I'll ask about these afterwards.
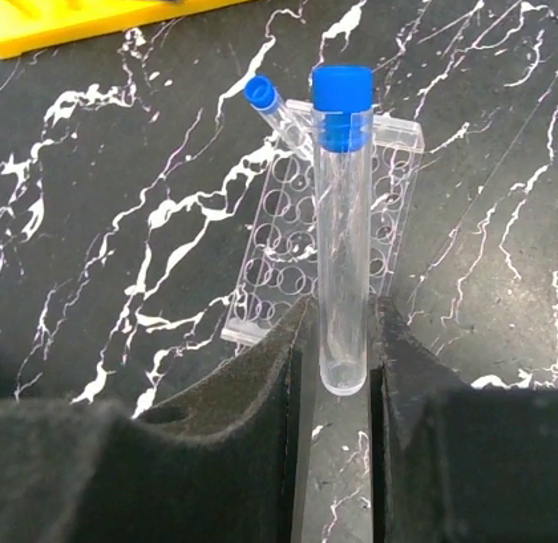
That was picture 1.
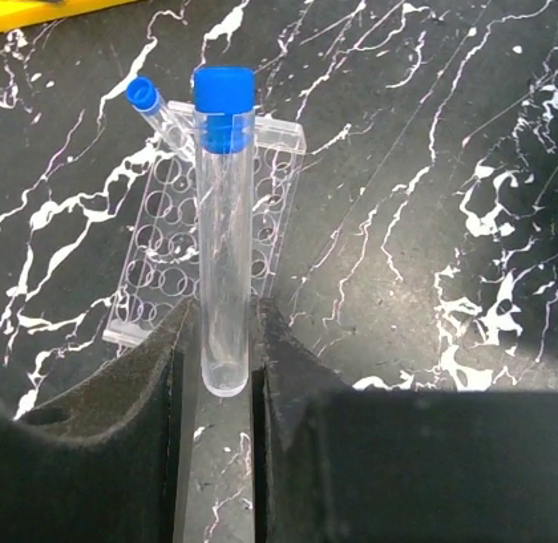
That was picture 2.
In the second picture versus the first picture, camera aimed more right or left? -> right
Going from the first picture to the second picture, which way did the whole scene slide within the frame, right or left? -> left
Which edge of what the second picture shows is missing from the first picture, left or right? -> right
